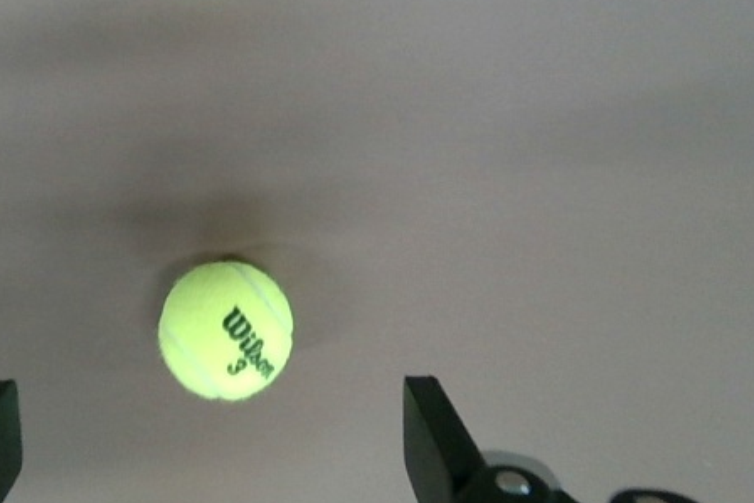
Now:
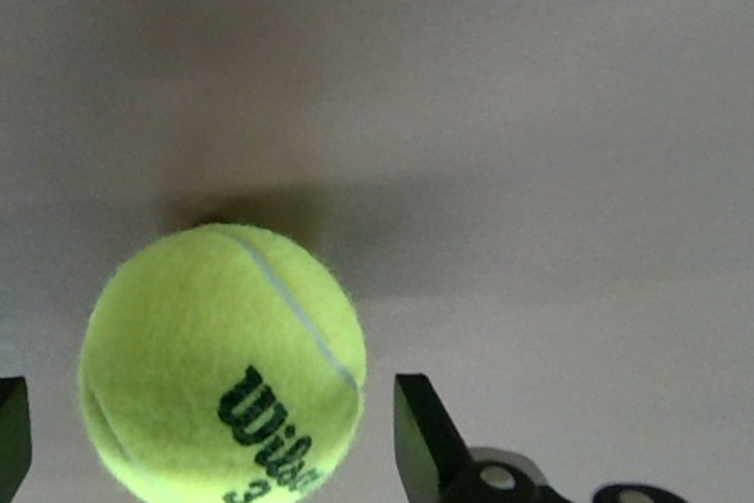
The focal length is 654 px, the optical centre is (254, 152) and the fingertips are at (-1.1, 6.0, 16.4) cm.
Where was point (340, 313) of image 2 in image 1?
[277, 297]
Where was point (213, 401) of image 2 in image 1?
[219, 318]
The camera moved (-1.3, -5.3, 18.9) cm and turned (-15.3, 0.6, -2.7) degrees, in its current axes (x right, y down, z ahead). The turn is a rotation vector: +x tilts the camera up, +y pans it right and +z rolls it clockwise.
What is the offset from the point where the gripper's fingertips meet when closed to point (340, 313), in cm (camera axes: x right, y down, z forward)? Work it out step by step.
In image 1: (277, 297)
Lens distortion: small
With the camera's turn undone = (277, 297) rotated by (15.3, -0.6, 2.7) degrees = (267, 121)
Disparity in y = 121 − 313 = -192 px
Pixels from centre = 121 − 152 = -31 px
Depth = (focal length × move down − pixels from centre × move ahead) ÷ disparity = (654 × (-5.3) − (-31) × 18.9) ÷ (-192) = (-3466.2 − (-585.9)) ÷ (-192) = -2880.3 ÷ (-192) = 15.0 cm
Right of the camera = (x − centre x) × depth ÷ focal length = (340 − 254) × 15.0 ÷ 654 = 2.0 cm
Down from the camera = (y − centre y) × depth ÷ focal length = (313 − 152) × 15.0 ÷ 654 = 3.7 cm
Offset = (right, down, depth) − fingertips = (2.0, 3.7, 15.0) − (-1.1, 6.0, 16.4) = (3.1, -2.3, -1.4) cm
Is that point where the fingertips would close? no
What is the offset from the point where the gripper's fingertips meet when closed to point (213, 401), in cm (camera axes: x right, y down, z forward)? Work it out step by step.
In image 1: (219, 318)
Lens distortion: small
With the camera's turn undone = (219, 318) rotated by (15.3, -0.6, 2.7) degrees = (210, 138)
Disparity in y = 138 − 401 = -263 px
Pixels from centre = 138 − 152 = -14 px
Depth = (focal length × move down − pixels from centre × move ahead) ÷ disparity = (654 × (-5.3) − (-14) × 18.9) ÷ (-263) = (-3466.2 − (-264.6)) ÷ (-263) = -3201.6 ÷ (-263) = 12.2 cm
Right of the camera = (x − centre x) × depth ÷ focal length = (213 − 254) × 12.2 ÷ 654 = -0.8 cm
Down from the camera = (y − centre y) × depth ÷ focal length = (401 − 152) × 12.2 ÷ 654 = 4.6 cm
Offset = (right, down, depth) − fingertips = (-0.8, 4.6, 12.2) − (-1.1, 6.0, 16.4) = (0.3, -1.4, -4.2) cm
Is that point where the fingertips would close? maybe
